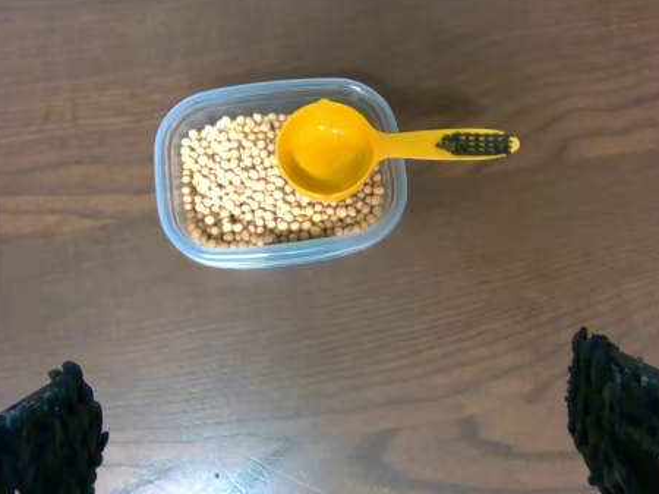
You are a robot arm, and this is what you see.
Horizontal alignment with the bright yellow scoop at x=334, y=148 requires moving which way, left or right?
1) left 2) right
2

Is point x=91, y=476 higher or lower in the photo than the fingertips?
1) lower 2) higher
1

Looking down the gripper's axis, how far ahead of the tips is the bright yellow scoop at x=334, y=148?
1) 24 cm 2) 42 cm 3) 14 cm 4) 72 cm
1

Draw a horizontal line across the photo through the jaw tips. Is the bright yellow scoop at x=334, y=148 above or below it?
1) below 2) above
2

